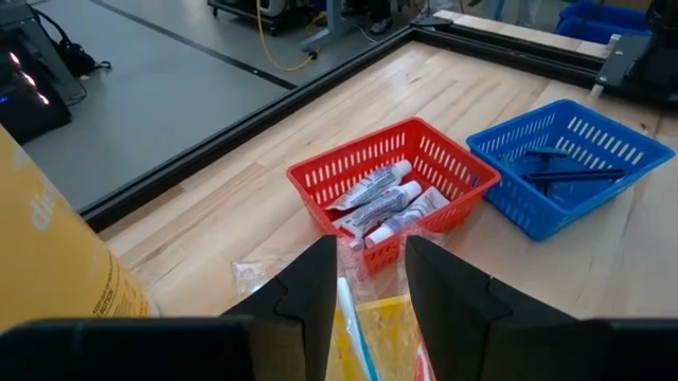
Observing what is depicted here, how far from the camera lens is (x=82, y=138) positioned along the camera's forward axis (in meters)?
1.846

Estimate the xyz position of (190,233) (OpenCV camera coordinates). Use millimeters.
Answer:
(-140, 37, 316)

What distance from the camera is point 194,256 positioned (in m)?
0.298

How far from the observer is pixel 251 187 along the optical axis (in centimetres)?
35.9

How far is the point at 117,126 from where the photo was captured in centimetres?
192.0

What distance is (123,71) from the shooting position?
7.821ft

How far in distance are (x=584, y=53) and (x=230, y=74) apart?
219.0cm

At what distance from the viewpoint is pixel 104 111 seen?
2028 mm

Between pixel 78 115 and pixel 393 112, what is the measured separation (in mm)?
2261

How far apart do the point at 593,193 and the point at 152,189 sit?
0.442 metres

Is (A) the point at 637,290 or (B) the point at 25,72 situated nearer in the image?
(A) the point at 637,290

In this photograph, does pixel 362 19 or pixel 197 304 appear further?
pixel 362 19

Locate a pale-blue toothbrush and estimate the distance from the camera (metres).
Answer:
[348,315], 0.189 metres

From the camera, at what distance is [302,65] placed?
239.5 centimetres

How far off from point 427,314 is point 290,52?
2724 mm

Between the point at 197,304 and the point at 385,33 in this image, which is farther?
the point at 385,33

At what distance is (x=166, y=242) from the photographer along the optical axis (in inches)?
12.15

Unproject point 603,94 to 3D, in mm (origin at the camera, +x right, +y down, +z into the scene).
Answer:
(367, -139, 476)
